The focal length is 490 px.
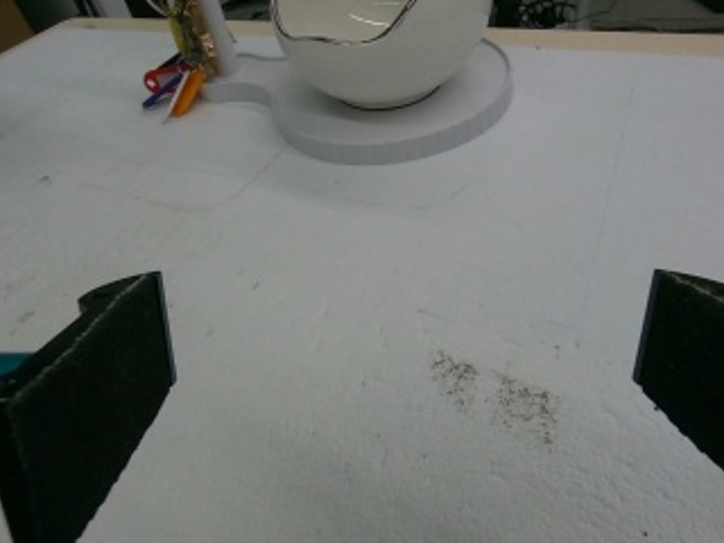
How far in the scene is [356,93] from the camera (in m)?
0.30

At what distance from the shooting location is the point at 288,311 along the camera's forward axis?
233mm

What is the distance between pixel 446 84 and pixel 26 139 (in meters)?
0.35

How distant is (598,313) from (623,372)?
0.094 ft

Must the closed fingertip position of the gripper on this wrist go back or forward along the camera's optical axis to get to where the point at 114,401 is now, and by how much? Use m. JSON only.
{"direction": "back", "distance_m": 0.040}

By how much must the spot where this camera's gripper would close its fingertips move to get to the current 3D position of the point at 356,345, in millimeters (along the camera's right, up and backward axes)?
(-9, -26, -102)

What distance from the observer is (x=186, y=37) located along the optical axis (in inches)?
14.62

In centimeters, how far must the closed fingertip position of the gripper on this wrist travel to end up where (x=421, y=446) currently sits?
9.0

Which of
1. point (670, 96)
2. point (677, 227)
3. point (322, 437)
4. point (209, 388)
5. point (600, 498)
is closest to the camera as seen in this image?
point (600, 498)

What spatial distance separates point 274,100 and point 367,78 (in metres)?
0.10

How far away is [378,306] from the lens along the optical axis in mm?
227

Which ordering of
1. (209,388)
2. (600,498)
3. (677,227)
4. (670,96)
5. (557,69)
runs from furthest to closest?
(557,69) → (670,96) → (677,227) → (209,388) → (600,498)

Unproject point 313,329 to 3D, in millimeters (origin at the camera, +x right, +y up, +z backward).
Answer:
(-22, -26, -224)

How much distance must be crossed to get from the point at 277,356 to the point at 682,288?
166 millimetres

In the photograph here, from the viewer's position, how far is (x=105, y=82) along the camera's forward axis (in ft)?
1.51

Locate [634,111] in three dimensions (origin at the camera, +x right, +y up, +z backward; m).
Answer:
(0.165, 0.097, -0.301)

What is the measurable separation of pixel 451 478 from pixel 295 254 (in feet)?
0.45

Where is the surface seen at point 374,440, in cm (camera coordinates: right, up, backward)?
(0.5, -6.3, -18.4)

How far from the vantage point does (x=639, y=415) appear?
177 mm

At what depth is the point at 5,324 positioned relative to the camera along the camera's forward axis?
0.26 m

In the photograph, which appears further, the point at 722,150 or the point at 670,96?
the point at 670,96

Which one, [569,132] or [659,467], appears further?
[569,132]

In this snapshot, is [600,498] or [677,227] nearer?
[600,498]

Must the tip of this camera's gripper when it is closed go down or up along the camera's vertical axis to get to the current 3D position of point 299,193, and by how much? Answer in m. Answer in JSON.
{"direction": "up", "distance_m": 0.053}

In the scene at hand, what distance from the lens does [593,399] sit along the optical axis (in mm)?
183

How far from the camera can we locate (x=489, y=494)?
0.17 meters

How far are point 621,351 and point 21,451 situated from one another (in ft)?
0.65
